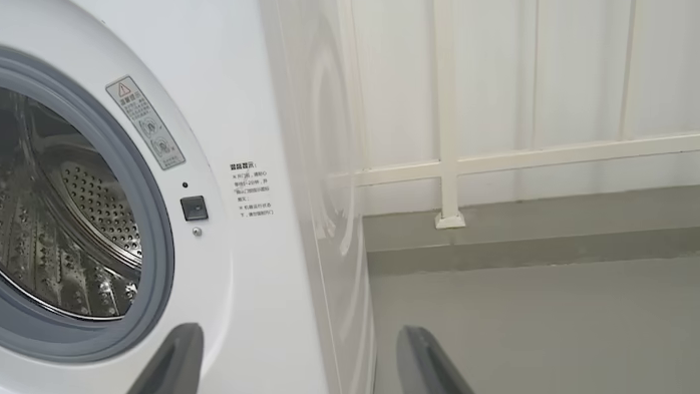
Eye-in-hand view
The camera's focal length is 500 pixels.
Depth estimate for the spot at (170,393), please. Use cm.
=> About 7.7 cm.
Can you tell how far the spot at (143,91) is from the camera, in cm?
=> About 40.8 cm.
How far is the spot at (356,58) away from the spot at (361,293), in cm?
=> About 71.3 cm.
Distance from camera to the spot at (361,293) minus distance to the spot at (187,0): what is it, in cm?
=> About 40.9 cm.
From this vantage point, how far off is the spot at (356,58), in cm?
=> About 130.6 cm.
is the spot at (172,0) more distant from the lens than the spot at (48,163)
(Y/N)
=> N.
